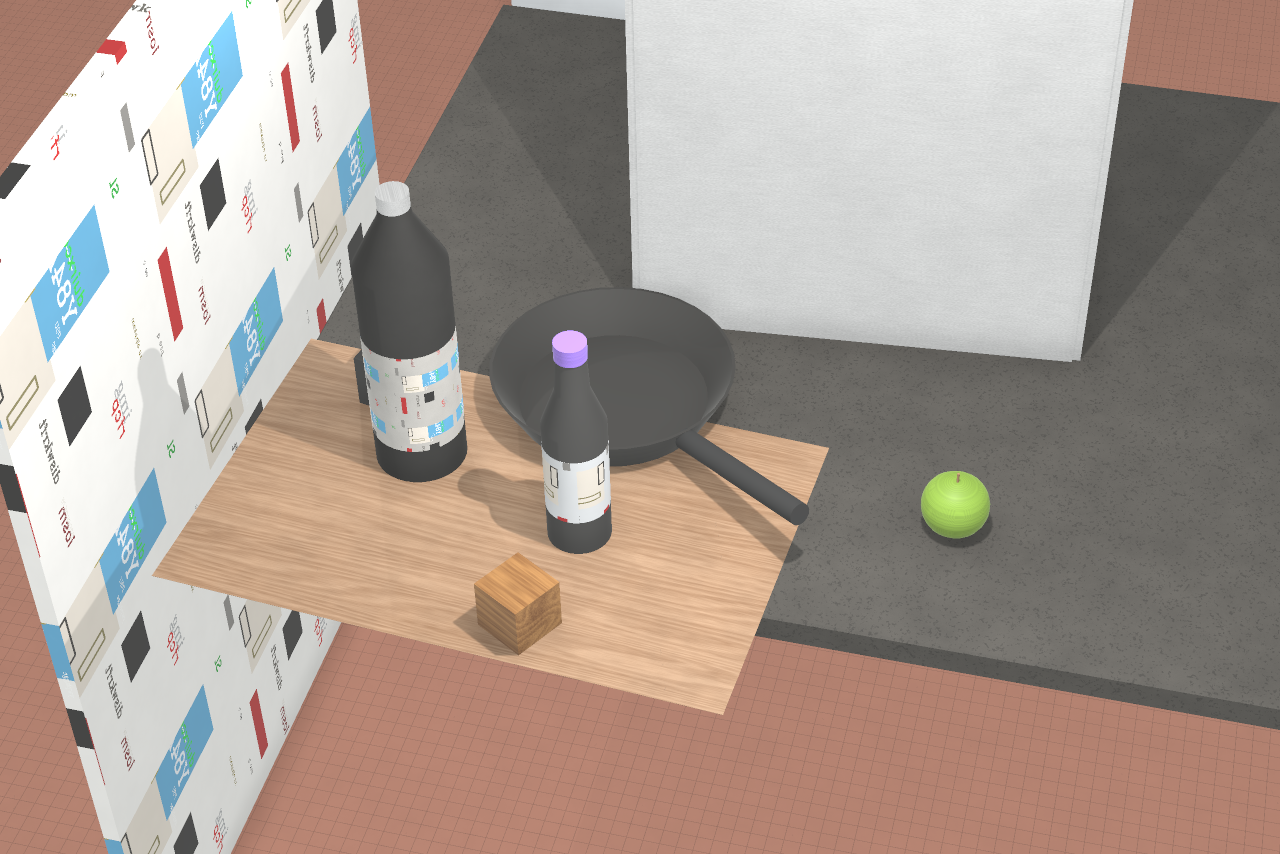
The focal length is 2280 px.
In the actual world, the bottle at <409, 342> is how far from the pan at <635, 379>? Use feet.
It's about 1.0 feet.
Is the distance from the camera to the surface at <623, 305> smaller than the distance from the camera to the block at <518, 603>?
nope
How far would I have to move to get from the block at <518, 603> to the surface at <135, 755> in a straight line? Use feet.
Roughly 2.5 feet.
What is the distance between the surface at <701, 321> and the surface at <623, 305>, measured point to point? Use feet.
0.3 feet or so.
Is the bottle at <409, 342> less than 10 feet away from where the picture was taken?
yep
